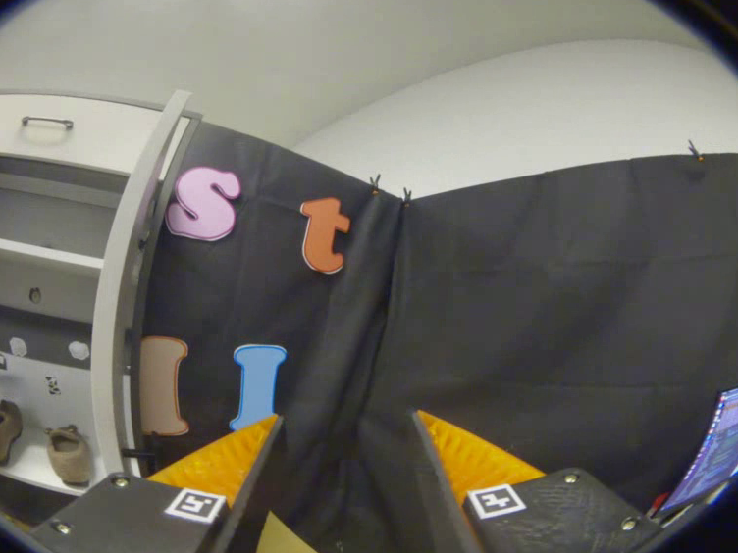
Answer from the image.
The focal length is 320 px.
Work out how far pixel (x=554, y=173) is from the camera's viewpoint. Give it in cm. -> 89 centimetres.
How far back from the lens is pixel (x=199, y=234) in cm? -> 71 centimetres.
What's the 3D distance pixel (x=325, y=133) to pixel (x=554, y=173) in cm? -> 221 centimetres.
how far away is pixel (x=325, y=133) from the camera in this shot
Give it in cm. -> 255 centimetres.
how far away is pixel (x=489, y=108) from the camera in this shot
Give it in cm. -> 156 centimetres.
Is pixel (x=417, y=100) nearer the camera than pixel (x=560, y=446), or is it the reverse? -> Pixel (x=560, y=446).
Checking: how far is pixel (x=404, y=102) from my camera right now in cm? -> 207 centimetres.
